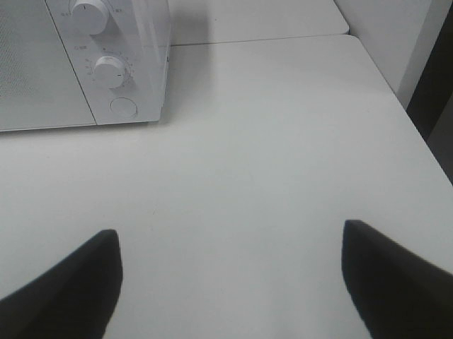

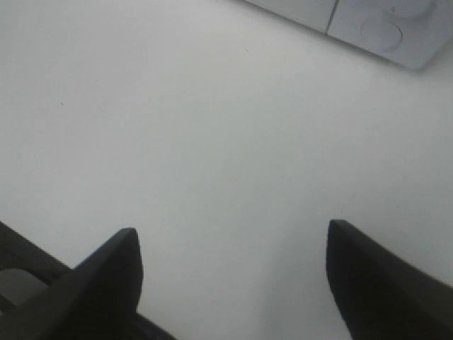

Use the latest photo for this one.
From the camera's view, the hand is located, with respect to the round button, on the left.
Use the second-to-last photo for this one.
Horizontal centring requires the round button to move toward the right.
